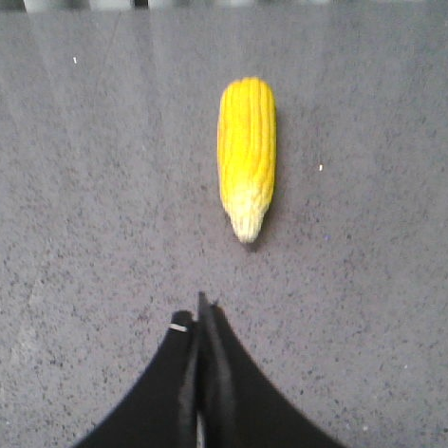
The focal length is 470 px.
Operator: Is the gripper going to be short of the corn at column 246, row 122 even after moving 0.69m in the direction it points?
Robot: No.
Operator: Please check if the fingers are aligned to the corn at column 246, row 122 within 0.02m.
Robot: No.
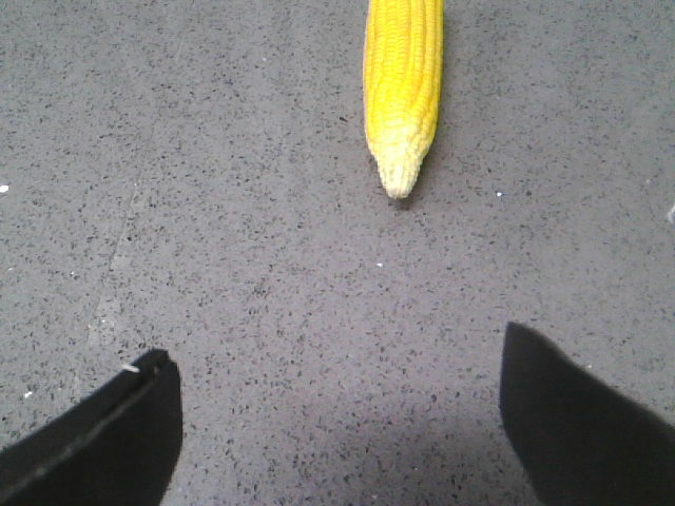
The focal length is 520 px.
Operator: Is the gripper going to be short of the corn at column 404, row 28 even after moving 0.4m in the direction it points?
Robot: No.
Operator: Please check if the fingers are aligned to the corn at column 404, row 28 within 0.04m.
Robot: No.
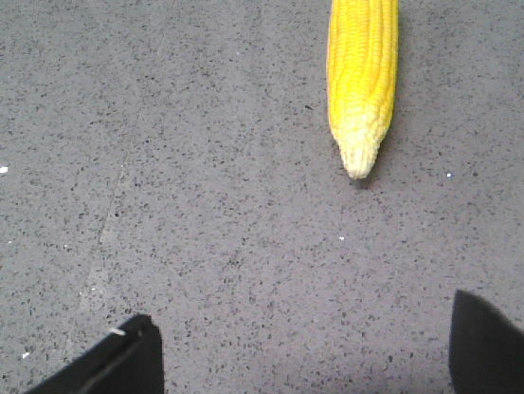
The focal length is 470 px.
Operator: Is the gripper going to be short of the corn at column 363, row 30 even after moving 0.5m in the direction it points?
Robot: No.
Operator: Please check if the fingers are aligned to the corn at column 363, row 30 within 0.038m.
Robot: No.
